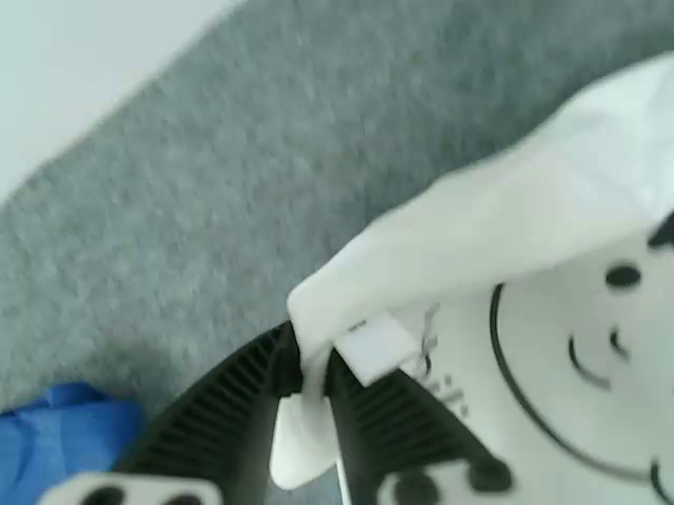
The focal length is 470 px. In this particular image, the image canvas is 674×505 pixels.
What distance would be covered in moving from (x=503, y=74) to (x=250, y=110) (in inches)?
4.63

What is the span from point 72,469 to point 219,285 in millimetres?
95

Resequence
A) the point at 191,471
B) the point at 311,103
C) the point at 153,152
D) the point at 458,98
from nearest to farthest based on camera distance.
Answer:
1. the point at 191,471
2. the point at 458,98
3. the point at 311,103
4. the point at 153,152

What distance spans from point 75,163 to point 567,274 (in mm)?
257

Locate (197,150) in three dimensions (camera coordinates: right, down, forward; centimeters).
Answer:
(-7.0, -5.2, 24.1)

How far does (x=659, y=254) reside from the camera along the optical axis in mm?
152

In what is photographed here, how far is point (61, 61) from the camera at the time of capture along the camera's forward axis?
233 millimetres

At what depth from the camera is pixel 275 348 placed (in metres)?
0.117

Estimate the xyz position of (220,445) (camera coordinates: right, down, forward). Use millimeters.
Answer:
(-21, 35, 86)

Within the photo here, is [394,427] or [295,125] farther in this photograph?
[295,125]

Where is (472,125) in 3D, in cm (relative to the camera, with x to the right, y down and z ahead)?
(5.6, -5.2, 19.4)

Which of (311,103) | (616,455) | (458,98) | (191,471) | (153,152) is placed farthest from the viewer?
(153,152)

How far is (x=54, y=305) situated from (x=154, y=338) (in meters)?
0.070

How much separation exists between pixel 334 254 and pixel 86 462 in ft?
0.427

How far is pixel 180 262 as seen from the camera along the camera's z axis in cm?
23.4

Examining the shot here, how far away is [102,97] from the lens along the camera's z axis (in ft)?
0.858

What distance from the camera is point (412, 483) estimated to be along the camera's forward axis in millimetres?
73

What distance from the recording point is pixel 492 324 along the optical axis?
0.531ft

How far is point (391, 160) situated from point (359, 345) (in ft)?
0.360

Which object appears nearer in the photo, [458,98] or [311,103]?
[458,98]

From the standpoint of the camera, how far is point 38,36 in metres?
0.216

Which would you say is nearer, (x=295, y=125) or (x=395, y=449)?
(x=395, y=449)

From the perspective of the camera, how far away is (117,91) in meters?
0.262
